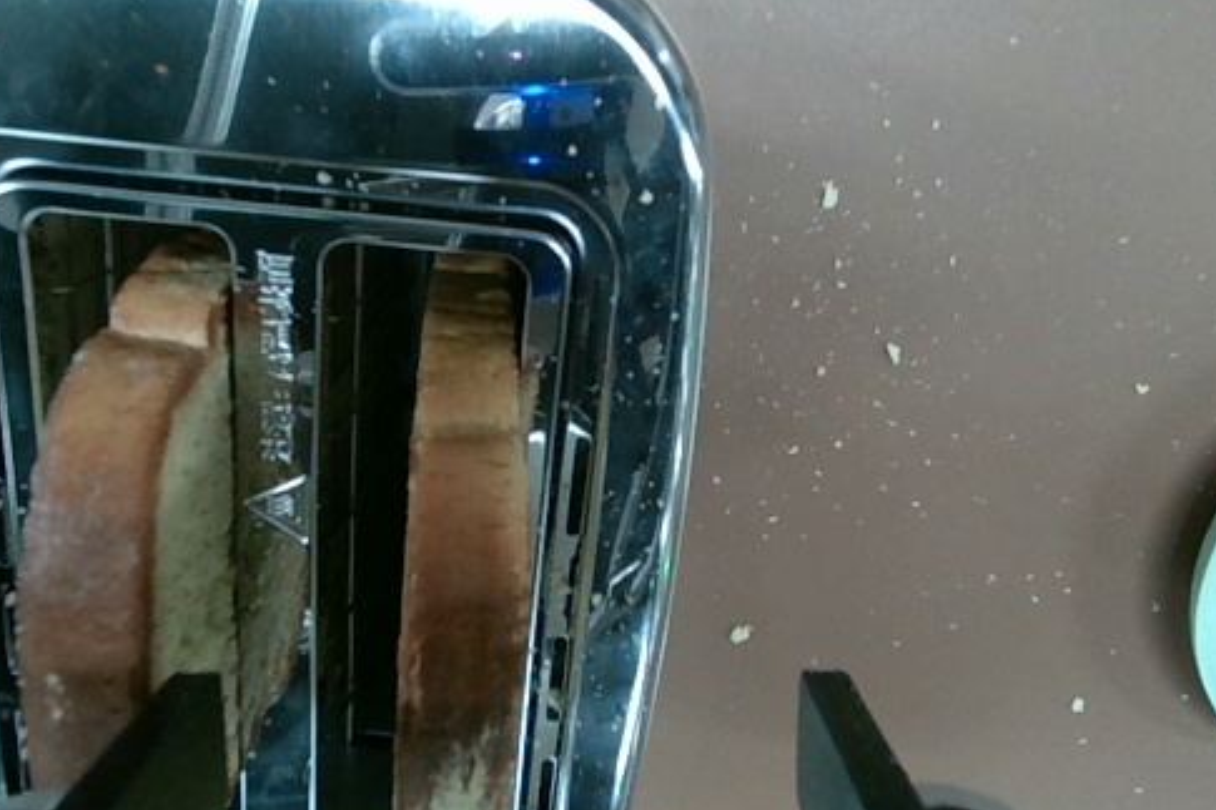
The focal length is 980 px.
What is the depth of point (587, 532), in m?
0.184
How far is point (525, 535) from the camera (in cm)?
14.5
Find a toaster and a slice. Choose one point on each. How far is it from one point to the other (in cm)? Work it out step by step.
Toaster: pixel (344, 81), depth ≈ 15.6 cm
Slice: pixel (465, 578), depth ≈ 13.8 cm
Offset across the image ≈ 7.8 cm
Depth offset = 15.6 − 13.8 = 1.8 cm
Distance = √(offset across the image² + depth offset²) = √(7.8² + 1.8²) = 8.0 cm
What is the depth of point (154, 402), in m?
0.143
